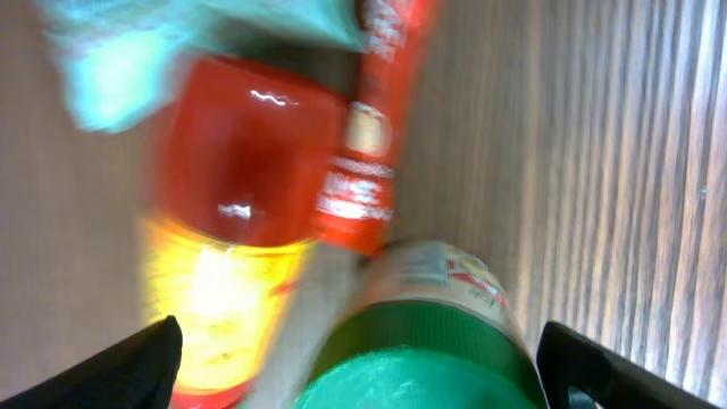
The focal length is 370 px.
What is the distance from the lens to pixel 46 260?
0.683 feet

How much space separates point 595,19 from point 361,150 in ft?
0.320

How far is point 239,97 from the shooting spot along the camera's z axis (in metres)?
0.116

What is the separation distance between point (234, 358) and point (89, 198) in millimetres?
128

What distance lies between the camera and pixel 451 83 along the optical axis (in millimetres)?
147

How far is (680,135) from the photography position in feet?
0.442

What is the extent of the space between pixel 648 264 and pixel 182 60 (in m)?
0.193

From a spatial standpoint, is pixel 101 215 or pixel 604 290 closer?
pixel 604 290

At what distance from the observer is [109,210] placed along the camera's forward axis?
193mm

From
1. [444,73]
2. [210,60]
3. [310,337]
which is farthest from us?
[310,337]

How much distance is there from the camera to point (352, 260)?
17.0cm

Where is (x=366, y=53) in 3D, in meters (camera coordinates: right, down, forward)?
(0.002, -0.057, 0.139)

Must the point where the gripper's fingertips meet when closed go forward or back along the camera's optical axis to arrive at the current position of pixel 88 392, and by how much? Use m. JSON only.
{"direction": "back", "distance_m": 0.032}

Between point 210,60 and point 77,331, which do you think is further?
point 77,331

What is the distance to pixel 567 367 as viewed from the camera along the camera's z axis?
0.082 m

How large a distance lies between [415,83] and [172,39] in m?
0.092

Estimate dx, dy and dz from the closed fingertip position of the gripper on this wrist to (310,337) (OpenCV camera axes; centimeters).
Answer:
(-2.4, 3.2, 8.7)

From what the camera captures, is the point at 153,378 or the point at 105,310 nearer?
the point at 153,378

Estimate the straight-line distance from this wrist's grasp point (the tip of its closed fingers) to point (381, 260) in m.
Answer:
0.056

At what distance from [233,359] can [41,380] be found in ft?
0.602

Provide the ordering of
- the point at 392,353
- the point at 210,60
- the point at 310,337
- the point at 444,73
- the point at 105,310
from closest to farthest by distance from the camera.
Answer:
the point at 392,353
the point at 210,60
the point at 444,73
the point at 310,337
the point at 105,310

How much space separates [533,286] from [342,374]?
4.23 inches

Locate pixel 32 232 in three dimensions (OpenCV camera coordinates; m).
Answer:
(-0.185, 0.016, 0.206)

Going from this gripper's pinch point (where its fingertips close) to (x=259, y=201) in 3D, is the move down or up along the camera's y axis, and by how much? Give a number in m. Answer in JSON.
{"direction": "up", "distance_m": 0.035}

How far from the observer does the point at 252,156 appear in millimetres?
118

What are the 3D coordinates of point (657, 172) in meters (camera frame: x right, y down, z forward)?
(0.113, -0.012, 0.139)

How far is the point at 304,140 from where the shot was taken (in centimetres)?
12.2
